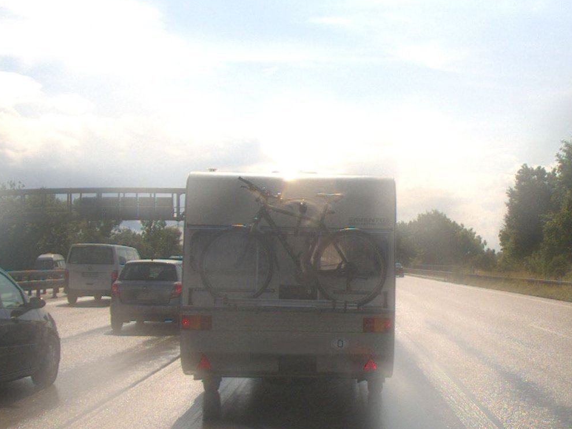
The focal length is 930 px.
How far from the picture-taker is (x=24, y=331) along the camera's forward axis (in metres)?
10.4

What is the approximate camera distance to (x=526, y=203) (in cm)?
6988

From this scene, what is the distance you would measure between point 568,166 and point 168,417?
4113cm

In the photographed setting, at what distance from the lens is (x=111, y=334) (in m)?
19.4

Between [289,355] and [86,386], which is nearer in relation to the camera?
[289,355]

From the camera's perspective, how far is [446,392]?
10810 millimetres

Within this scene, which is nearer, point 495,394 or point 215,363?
point 215,363

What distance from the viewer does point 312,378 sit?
31.4ft

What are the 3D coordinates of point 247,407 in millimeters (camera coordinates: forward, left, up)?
(9512, 390, -1877)

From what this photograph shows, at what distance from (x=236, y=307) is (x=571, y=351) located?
352 inches

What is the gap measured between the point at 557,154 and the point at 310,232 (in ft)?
143

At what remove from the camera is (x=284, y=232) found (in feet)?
29.3

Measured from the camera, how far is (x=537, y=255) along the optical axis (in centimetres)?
6452

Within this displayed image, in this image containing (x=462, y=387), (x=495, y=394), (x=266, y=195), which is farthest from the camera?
(x=462, y=387)

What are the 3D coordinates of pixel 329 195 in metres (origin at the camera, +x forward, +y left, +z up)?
(9.03, -0.42, 0.18)

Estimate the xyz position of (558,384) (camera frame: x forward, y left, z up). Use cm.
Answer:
(1132, -339, -202)

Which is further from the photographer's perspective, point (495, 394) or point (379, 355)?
point (495, 394)

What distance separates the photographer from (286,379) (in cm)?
958

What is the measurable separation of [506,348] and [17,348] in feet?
31.9

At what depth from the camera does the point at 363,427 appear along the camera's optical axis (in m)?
8.98

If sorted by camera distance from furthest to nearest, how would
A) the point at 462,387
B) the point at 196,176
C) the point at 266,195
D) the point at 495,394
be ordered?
the point at 462,387, the point at 495,394, the point at 196,176, the point at 266,195

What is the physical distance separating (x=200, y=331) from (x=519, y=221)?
6425 centimetres

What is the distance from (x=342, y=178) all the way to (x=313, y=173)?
0.63 metres
